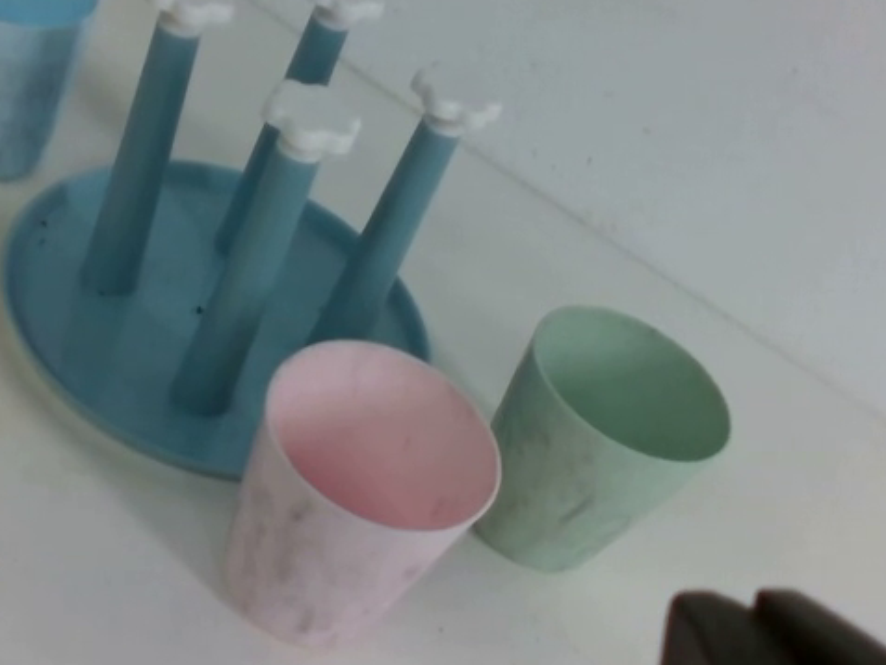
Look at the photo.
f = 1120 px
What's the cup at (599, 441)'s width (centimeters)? About 6.9 cm
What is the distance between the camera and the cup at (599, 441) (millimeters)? About 382 mm
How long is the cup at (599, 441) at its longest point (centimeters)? About 10.4 cm
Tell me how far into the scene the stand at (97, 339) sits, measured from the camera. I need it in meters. About 0.452 m
